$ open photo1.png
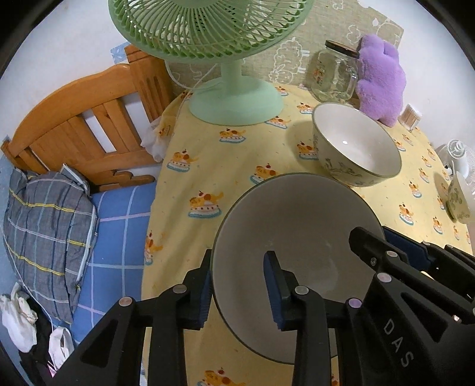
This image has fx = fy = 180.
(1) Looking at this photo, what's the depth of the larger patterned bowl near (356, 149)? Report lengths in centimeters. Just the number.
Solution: 21.0
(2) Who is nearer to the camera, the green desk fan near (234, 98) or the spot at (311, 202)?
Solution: spot at (311, 202)
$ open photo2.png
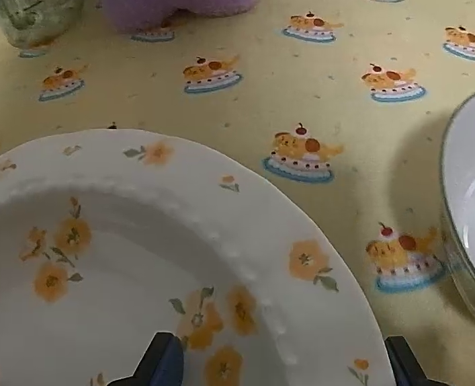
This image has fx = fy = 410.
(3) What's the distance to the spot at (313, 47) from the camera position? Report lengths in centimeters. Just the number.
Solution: 26.8
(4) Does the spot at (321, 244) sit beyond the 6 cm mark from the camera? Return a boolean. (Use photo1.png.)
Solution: true
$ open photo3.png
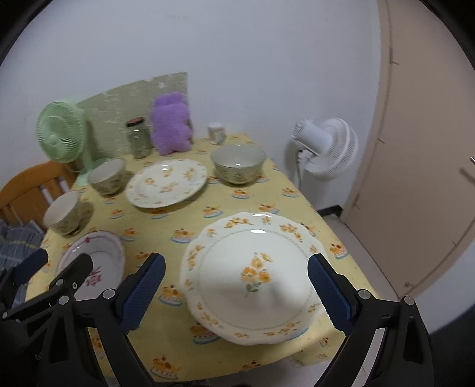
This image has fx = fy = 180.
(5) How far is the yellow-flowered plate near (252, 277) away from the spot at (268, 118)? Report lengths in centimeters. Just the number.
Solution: 68.2
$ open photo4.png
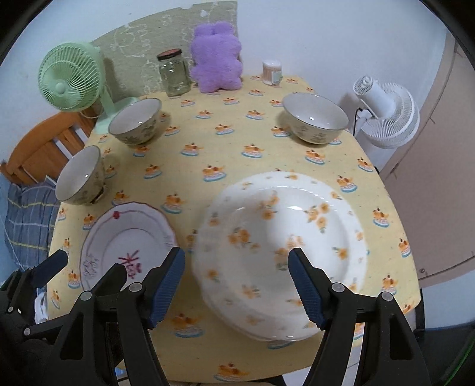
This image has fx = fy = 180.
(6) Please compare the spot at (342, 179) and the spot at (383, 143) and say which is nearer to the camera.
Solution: spot at (342, 179)
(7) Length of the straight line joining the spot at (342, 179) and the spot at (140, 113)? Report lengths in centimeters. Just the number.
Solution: 43.9
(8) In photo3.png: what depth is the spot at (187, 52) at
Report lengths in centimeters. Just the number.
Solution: 46.7
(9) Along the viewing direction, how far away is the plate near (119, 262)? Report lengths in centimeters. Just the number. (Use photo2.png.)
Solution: 13.8
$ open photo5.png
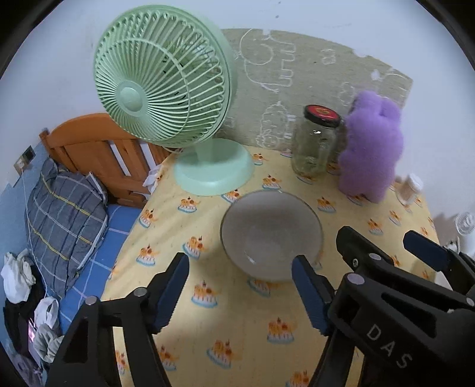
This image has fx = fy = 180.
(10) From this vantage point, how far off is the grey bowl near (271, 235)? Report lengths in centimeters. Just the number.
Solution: 25.5
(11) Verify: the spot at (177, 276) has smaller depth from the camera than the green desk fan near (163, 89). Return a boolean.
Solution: true
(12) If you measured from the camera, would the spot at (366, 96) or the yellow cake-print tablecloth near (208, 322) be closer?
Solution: yellow cake-print tablecloth near (208, 322)
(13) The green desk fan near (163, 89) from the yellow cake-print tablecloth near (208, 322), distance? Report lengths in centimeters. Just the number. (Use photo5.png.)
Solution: 27.8
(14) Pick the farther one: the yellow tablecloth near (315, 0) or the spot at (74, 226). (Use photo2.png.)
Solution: yellow tablecloth near (315, 0)
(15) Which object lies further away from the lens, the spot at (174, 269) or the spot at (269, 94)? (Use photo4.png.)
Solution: spot at (269, 94)
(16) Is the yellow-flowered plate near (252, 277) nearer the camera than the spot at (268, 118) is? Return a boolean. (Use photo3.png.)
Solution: true
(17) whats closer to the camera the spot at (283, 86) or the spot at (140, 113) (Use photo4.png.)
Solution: spot at (140, 113)
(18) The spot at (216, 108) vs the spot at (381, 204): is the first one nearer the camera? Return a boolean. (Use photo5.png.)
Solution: true
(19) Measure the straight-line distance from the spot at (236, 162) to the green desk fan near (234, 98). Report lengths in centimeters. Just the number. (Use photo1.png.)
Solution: 13.4
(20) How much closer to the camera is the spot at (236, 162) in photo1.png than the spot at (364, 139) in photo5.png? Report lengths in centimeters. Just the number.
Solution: 3.9
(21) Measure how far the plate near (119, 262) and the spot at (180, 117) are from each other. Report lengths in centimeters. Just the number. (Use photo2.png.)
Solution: 12.9
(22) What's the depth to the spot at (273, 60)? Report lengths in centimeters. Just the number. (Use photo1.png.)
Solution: 29.7
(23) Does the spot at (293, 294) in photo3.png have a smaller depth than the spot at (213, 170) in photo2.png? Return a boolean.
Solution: false
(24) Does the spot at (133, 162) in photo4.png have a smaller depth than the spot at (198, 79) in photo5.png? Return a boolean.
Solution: false
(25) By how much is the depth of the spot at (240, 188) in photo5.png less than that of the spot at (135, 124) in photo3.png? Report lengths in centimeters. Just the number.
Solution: 15.8
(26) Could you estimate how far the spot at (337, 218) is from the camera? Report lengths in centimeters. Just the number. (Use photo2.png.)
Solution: 19.9
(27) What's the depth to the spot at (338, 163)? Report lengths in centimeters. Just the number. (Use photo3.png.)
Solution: 59.2
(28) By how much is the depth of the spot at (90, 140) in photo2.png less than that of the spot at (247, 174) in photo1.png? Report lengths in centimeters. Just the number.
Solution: 7.2
